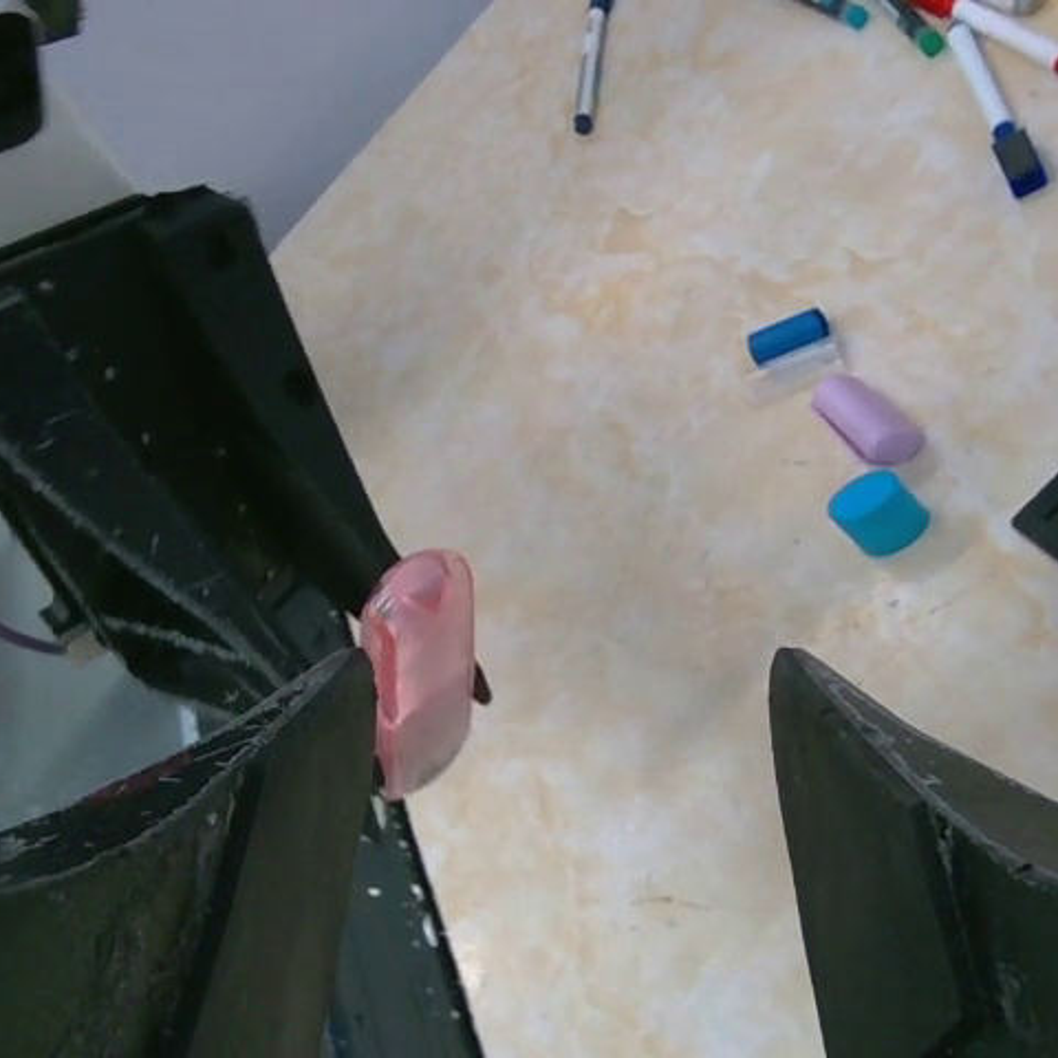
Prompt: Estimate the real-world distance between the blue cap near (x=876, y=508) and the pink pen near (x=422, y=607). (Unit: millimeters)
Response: Approximately 200 millimeters.

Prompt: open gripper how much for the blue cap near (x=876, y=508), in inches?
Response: Approximately 0.9 inches.

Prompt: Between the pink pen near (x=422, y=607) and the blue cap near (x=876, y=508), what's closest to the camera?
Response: The pink pen.

